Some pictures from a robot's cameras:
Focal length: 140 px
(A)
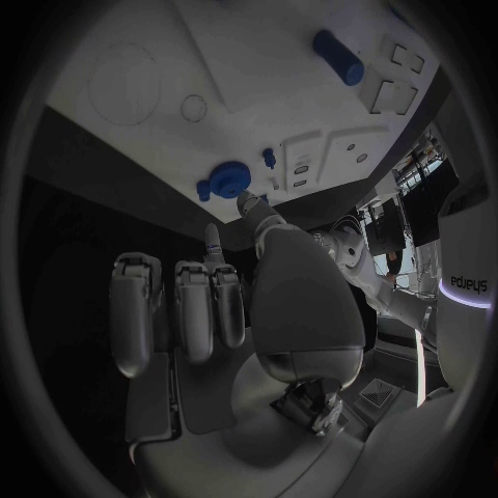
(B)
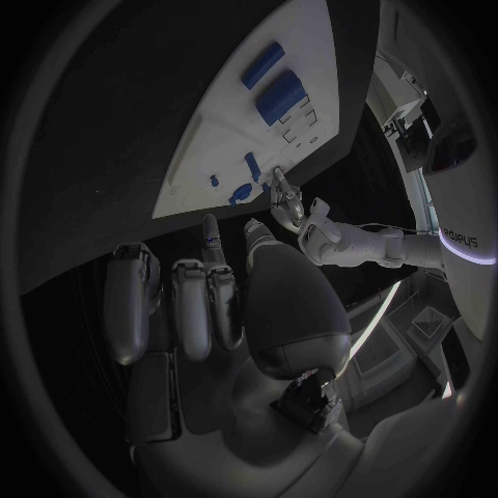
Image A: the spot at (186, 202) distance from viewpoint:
0.23 meters
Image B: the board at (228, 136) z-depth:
0.17 meters
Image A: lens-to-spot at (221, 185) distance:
0.18 meters
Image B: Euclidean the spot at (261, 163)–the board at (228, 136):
0.15 meters
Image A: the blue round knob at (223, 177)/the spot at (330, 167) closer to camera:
the blue round knob at (223, 177)
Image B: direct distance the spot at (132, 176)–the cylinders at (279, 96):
0.22 meters
